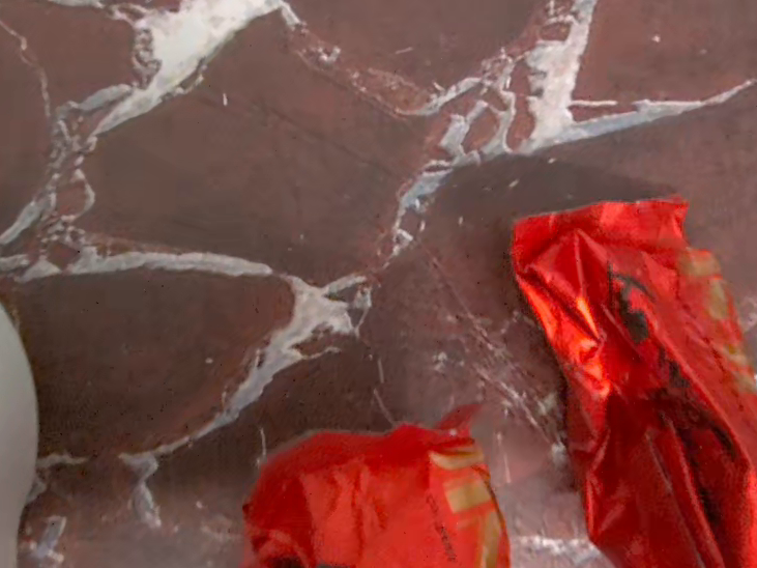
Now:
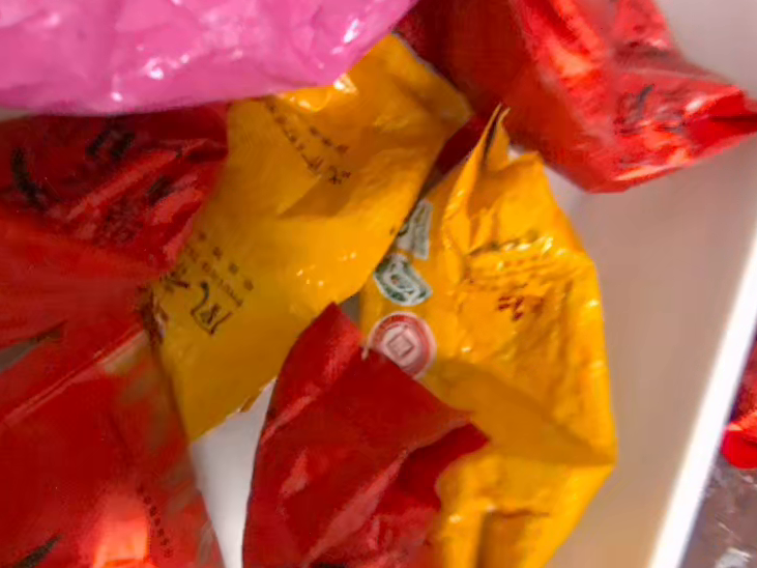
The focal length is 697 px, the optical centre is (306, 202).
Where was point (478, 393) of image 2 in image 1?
out of view
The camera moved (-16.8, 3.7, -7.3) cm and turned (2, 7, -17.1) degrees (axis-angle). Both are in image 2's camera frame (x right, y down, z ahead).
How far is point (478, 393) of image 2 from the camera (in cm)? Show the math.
Match in image 1: out of view, so can't triangulate
Estimated depth ≈ 14.8 cm
